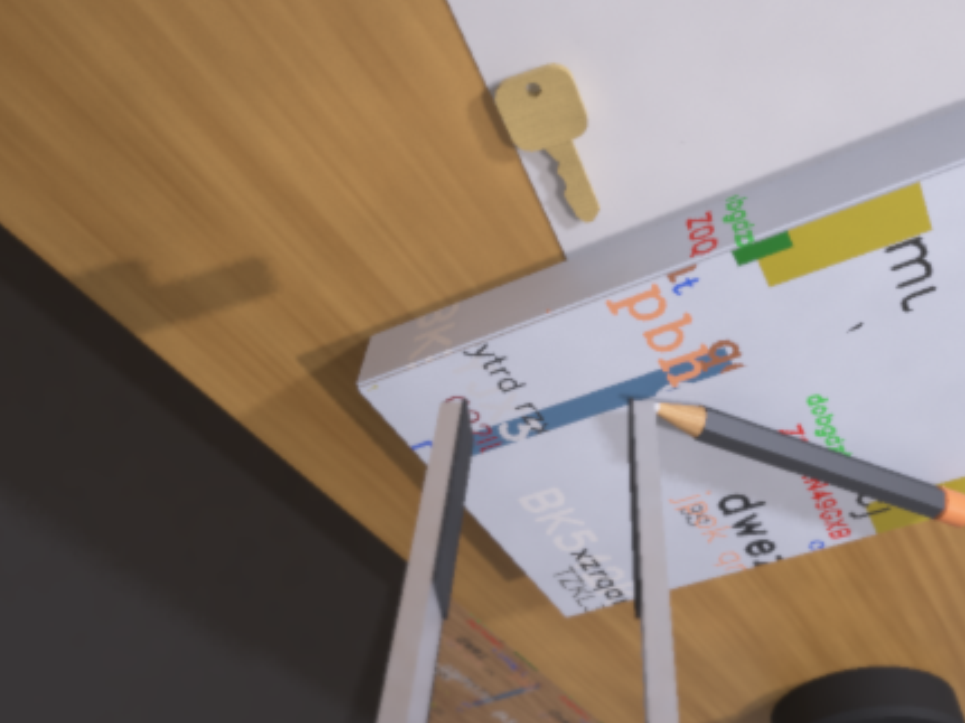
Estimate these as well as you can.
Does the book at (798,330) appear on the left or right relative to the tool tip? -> right
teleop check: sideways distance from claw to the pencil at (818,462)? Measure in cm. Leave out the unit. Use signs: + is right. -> 7.4
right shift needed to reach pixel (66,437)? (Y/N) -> N
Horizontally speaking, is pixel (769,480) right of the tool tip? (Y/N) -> Y
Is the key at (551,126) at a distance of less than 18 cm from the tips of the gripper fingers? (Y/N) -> Y
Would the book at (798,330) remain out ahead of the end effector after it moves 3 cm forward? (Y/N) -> Y
